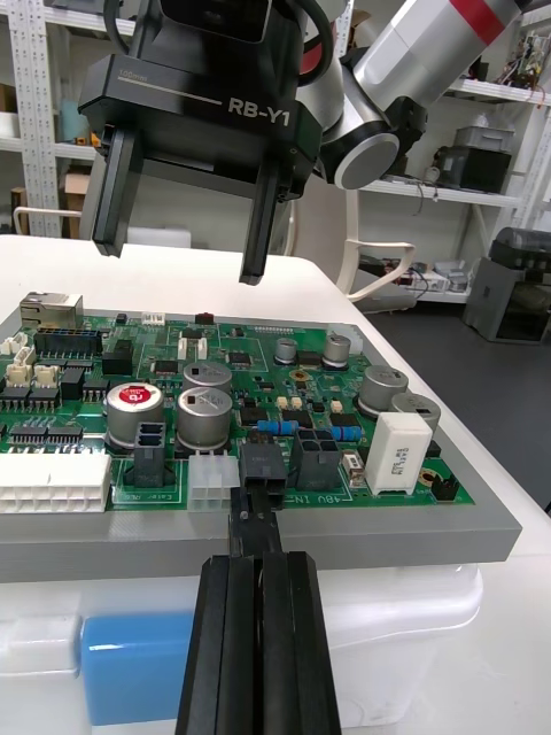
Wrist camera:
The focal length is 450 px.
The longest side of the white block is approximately 0.026 meters.
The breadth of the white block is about 0.016 meters.
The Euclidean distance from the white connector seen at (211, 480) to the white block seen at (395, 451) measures 0.055 meters.
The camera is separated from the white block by 0.135 meters.
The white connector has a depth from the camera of 0.125 meters.
